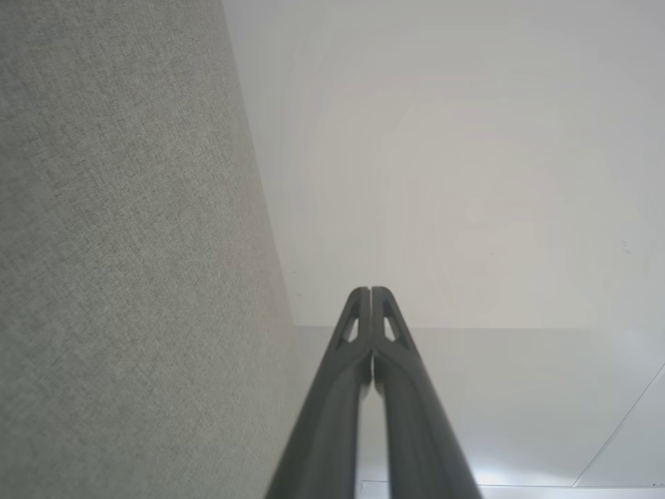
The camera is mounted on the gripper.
[request] In three-dimensional space, how far apart are the point at column 39, row 220 and the point at column 144, row 104? Tell me briefly.
[reply] Close to 0.087 metres.
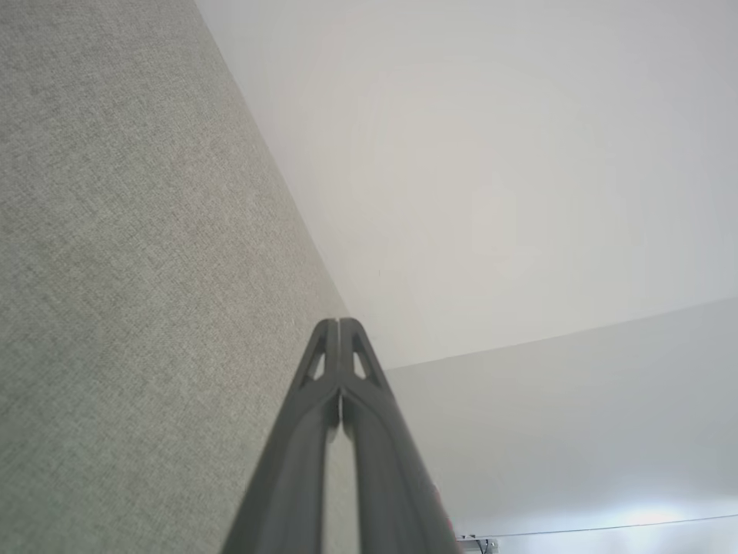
[request] In three-dimensional space, how far apart are the point at column 102, row 115 and the point at column 62, row 286? Tell me briefly.
[reply] Close to 0.091 metres.
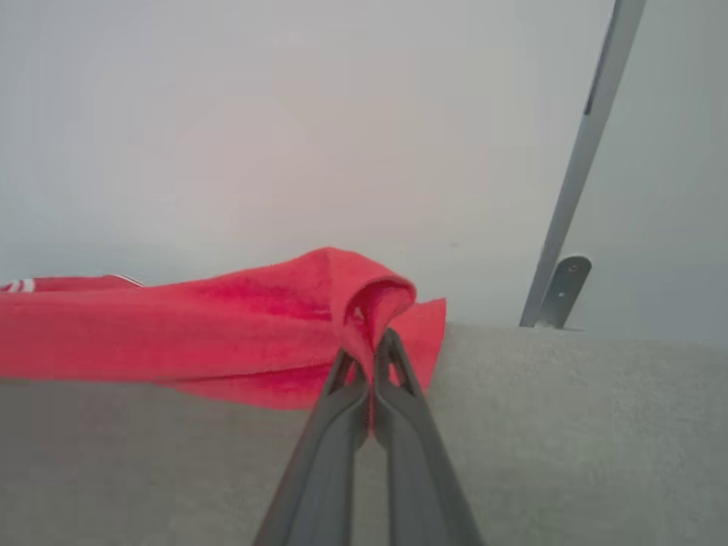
[request] In three-dimensional space, how far apart are the point at column 333, row 177 and the point at column 305, row 214? Tell me briefly.
[reply] Close to 0.068 metres.
